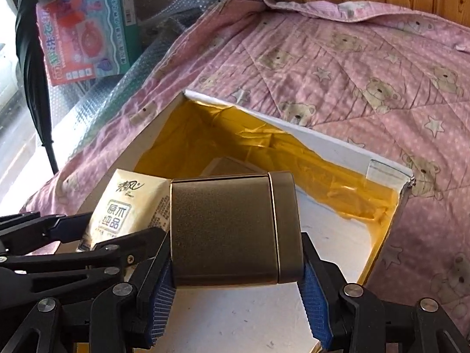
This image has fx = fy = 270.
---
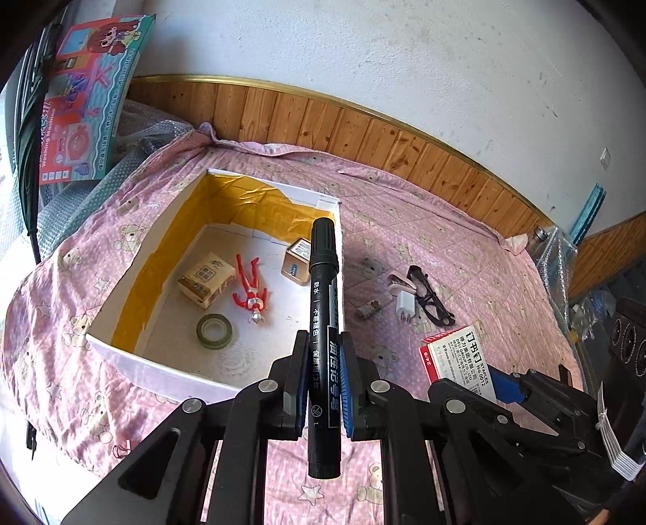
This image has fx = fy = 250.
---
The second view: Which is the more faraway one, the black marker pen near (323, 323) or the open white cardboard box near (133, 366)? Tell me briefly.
Looks like the open white cardboard box.

